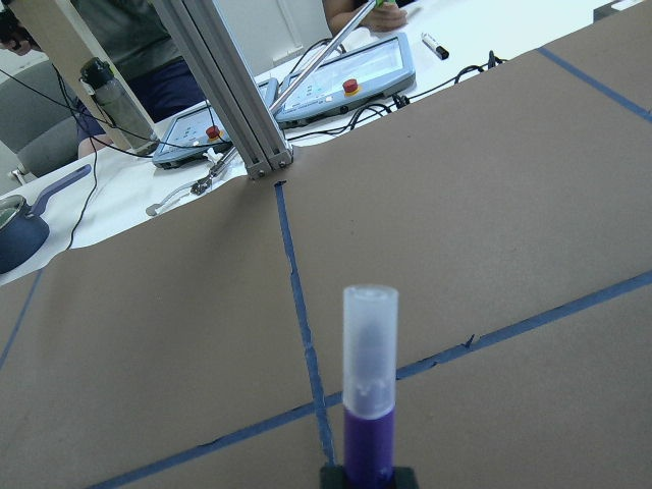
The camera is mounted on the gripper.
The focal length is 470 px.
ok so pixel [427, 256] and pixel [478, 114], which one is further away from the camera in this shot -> Pixel [478, 114].
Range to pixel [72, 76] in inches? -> Approx. 42.7 inches.
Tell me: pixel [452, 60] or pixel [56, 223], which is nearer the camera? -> Pixel [452, 60].
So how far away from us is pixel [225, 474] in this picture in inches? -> Approx. 14.6 inches.
